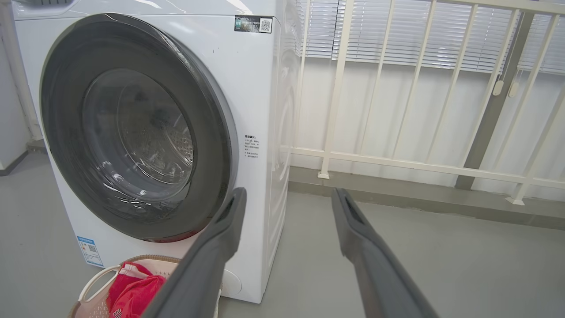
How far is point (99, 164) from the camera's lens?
0.53 metres

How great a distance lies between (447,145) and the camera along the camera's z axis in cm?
124.2

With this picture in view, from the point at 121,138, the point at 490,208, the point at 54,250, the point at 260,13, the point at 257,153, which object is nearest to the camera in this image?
the point at 260,13

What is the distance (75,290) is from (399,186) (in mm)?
1516

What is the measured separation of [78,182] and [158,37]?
41.5 cm

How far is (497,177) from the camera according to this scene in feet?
3.88

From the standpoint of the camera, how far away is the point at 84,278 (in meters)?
0.65

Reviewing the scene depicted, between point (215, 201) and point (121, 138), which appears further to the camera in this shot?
point (121, 138)

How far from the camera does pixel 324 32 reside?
1125mm

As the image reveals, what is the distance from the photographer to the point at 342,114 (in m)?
1.28

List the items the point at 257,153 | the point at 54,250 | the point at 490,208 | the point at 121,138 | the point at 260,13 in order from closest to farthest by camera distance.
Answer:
the point at 260,13, the point at 257,153, the point at 121,138, the point at 54,250, the point at 490,208

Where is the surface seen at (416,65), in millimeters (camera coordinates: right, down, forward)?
(709, -483, 1106)

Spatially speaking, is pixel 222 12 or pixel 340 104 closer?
pixel 222 12

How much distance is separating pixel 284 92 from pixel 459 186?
4.631 ft

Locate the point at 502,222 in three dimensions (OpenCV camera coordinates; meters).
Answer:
(1.152, 0.340, 1.066)

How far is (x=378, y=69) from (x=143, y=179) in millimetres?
1152

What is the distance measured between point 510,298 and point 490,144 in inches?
34.95

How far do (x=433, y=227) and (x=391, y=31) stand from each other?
100.5 cm

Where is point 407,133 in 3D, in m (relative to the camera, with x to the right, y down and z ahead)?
(0.743, -0.141, 1.257)

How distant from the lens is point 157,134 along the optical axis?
1.676 feet

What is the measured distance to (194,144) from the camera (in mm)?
429

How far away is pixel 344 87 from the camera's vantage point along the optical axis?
1.23 m

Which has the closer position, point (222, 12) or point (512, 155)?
point (222, 12)
